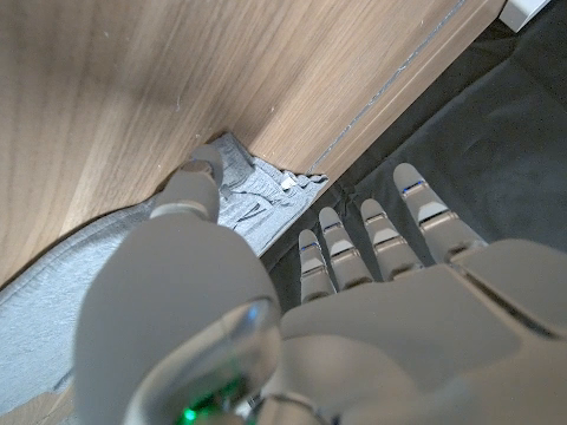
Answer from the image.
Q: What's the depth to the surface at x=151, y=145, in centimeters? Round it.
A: 17 cm.
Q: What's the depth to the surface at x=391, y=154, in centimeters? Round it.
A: 64 cm.
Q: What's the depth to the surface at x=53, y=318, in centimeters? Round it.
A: 23 cm.
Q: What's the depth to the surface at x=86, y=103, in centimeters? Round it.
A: 12 cm.
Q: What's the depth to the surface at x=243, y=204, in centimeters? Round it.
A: 33 cm.
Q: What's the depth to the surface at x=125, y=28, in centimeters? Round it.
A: 11 cm.
